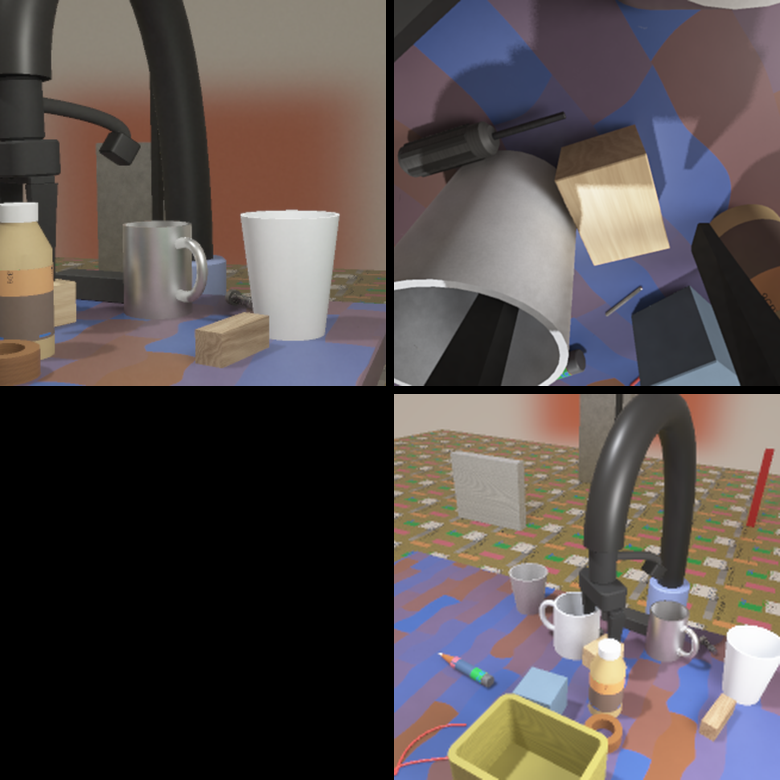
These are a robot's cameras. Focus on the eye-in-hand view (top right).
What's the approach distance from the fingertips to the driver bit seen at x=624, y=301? 3.8 centimeters more.
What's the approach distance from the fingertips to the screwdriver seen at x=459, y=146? 2.5 centimeters more.
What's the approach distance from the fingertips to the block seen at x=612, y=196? 0.6 centimeters more.
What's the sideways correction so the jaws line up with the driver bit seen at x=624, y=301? Close to 1.6 centimeters to the right.
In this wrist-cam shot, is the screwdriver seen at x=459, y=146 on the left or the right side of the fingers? For the screwdriver seen at x=459, y=146, it's left.
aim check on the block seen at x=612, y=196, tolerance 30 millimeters yes
